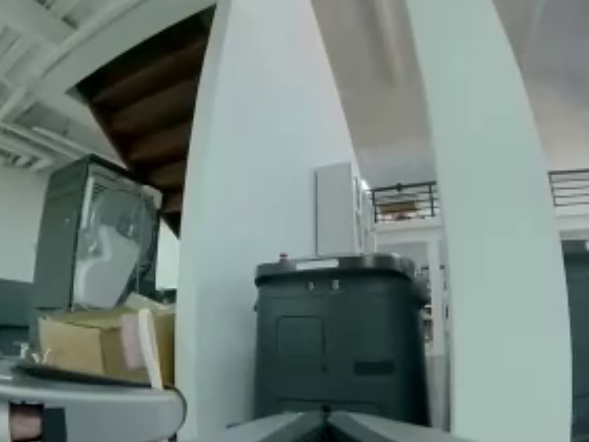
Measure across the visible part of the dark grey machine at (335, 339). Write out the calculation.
Actual size ≈ 51.4 cm
Endpoints: (257, 339), (423, 339)
Size in pixels = 423 - 257 = 166 px
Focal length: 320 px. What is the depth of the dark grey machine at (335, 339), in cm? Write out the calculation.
Depth = focal length · actual size / size in pixels = 320 · 51.4 / 166 = 99.1 cm
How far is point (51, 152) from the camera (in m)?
2.325
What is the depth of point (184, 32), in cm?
164.4
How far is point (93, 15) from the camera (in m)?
1.321
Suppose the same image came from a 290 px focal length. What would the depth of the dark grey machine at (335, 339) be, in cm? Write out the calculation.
Depth = focal length · actual size / size in pixels = 290 · 51.4 / 166 = 89.8 cm
